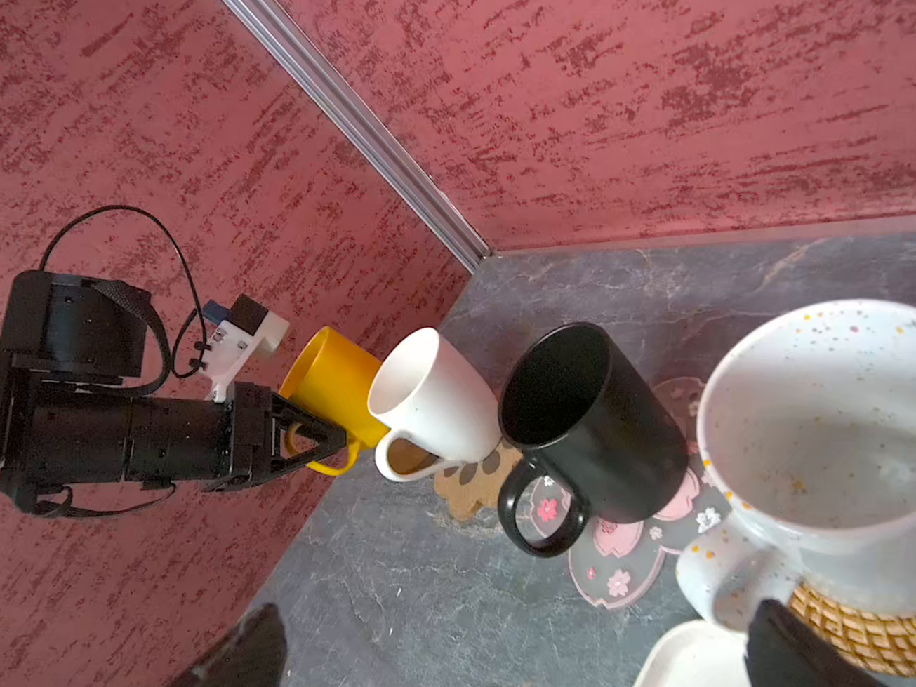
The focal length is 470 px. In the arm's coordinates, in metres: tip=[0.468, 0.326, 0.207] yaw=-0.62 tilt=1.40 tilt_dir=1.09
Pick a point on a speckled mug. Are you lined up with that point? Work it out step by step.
Speckled mug: pixel (851, 405)
Spot straight below the gripper: below the picture
Offset right in the picture ≈ 0.093 m
Offset up in the picture ≈ 0.116 m
Picture right, in the arm's axes = (cos(yaw), sin(yaw)) = (cos(-0.62), sin(-0.62)) = (0.814, -0.581)
Picture up, in the arm's axes = (-sin(yaw), cos(yaw)) = (0.581, 0.814)
Move = offset right × picture right + offset up × picture up = 0.093 × (0.814, -0.581) + 0.116 × (0.581, 0.814) = (0.143, 0.040) m
New position = tip + move = (0.468, 0.326) + (0.143, 0.040) = (0.611, 0.366) m
Length of the move = √(0.143² + 0.040²) = 0.148 m
Lined up (within 0.02 m)? 0.148 ≥ 0.02, so no
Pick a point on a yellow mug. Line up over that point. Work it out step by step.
Yellow mug: pixel (332, 373)
Spot straight below the gripper: below the picture
Offset right in the picture ≈ -0.222 m
Offset up in the picture ≈ 0.273 m
Picture right, in the arm's axes = (cos(yaw), sin(yaw)) = (cos(-0.62), sin(-0.62)) = (0.814, -0.581)
Picture up, in the arm's axes = (-sin(yaw), cos(yaw)) = (0.581, 0.814)
Move = offset right × picture right + offset up × picture up = -0.222 × (0.814, -0.581) + 0.273 × (0.581, 0.814) = (-0.022, 0.351) m
New position = tip + move = (0.468, 0.326) + (-0.022, 0.351) = (0.446, 0.677) m
Length of the move = √((-0.022)² + 0.351²) = 0.352 m
Lined up already (within 0.02 m)? 0.352 ≥ 0.02, so no
